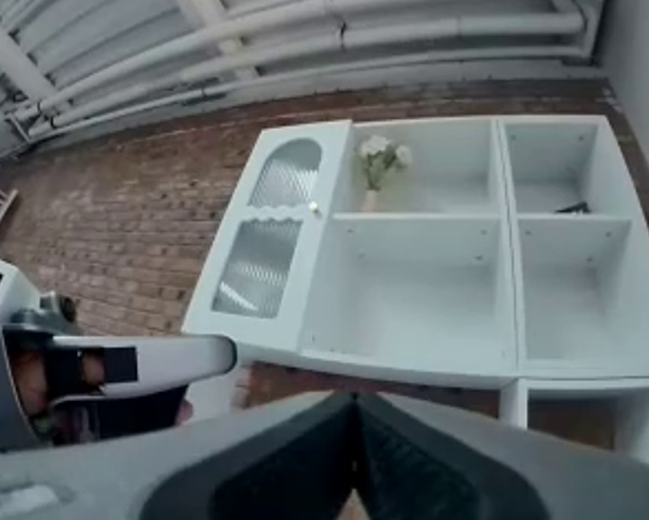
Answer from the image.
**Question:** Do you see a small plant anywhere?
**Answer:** yes

